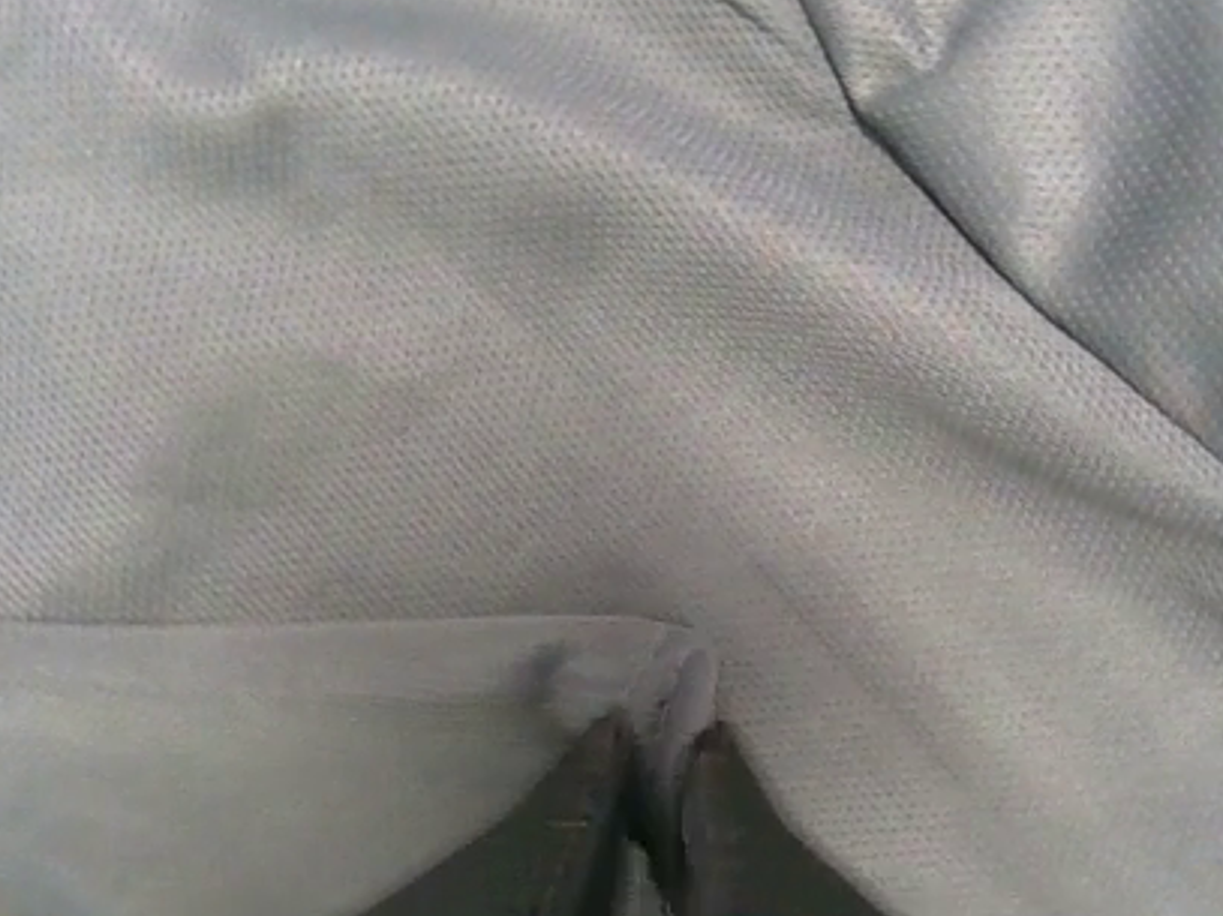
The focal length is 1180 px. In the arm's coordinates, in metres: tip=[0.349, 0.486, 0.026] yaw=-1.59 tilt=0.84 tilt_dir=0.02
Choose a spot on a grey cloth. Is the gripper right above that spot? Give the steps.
Grey cloth: pixel (650, 668)
Spot straight below the gripper: (657, 749)
Error right in the image: about 0.000 m
Error up in the image: about 0.010 m
Image right, in the arm's axes = (cos(yaw), sin(yaw)) = (cos(-1.59), sin(-1.59)) = (-0.019, -1.000)
Image up, in the arm's axes = (-sin(yaw), cos(yaw)) = (1.000, -0.019)
Move = error right * image right + error up * image up = 0.000 * (-0.019, -1.000) + 0.010 * (1.000, -0.019) = (0.010, 0.000) m
New position = tip + move = (0.349, 0.486) + (0.010, 0.000) = (0.359, 0.486) m
Distance to move = sqrt(0.010^2 + 0.000^2) = 0.010 m
Lined up (within 0.02 m)? 0.010 < 0.02, so yes
